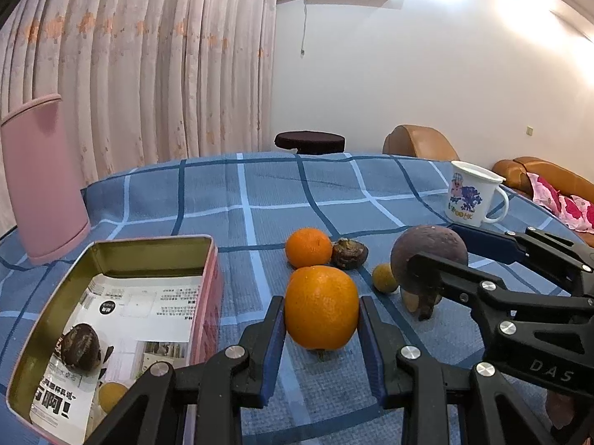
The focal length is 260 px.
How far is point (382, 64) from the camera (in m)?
2.057
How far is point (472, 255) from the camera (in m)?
0.307
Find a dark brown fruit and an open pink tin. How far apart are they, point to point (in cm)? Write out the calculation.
Dark brown fruit: at (349, 253), depth ≈ 26.1 cm
Open pink tin: at (210, 284), depth ≈ 17.7 cm
Gap in the image plane ≈ 11.3 cm
Depth gap = 26.1 − 17.7 = 8.4 cm
Straight-line distance = √(gap in the image plane² + depth gap²) = √(11.3² + 8.4²) = 14.1 cm
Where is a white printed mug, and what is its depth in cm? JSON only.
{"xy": [469, 198], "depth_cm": 36.5}
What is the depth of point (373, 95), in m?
2.244
